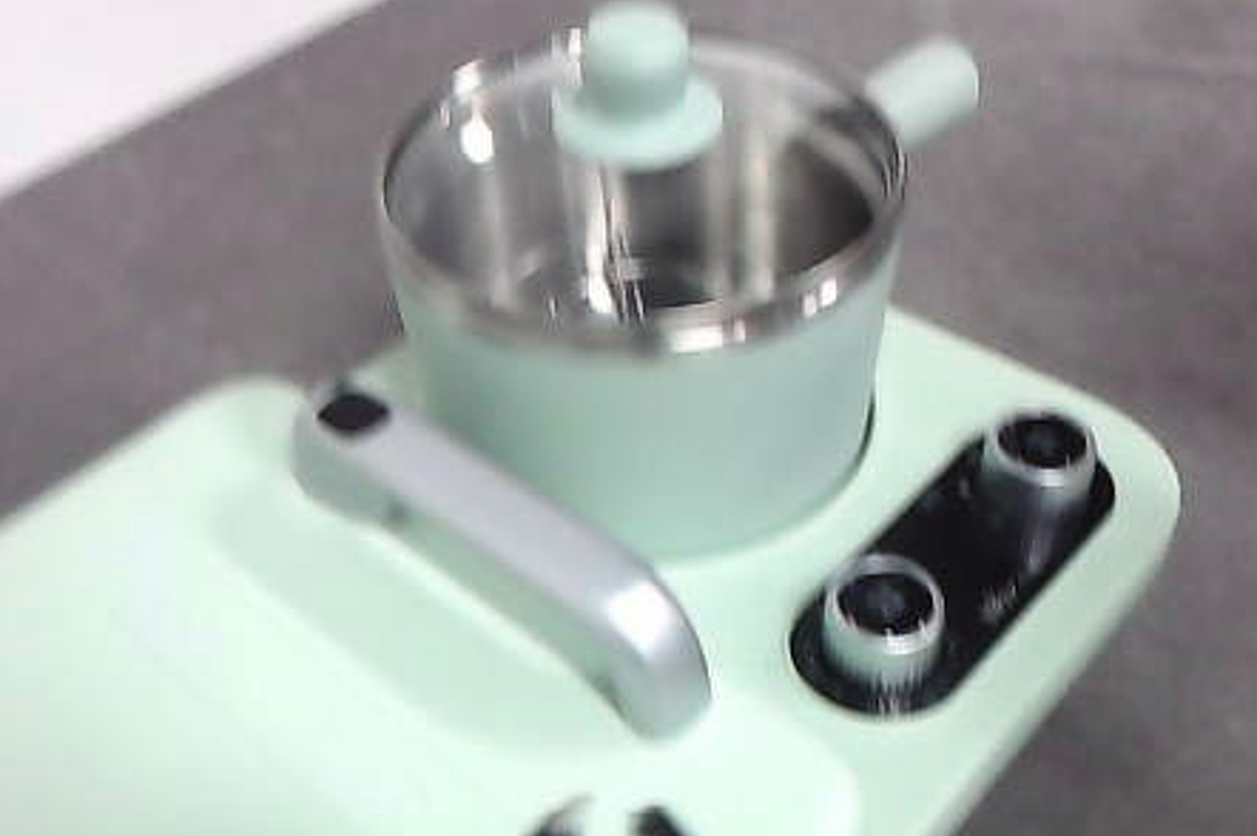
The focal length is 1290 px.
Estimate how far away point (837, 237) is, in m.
0.41
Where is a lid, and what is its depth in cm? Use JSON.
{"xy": [664, 143], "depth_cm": 35.6}
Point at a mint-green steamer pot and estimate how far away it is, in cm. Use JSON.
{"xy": [615, 354], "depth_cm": 33.8}
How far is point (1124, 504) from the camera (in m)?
0.41
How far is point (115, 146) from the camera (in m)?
0.70
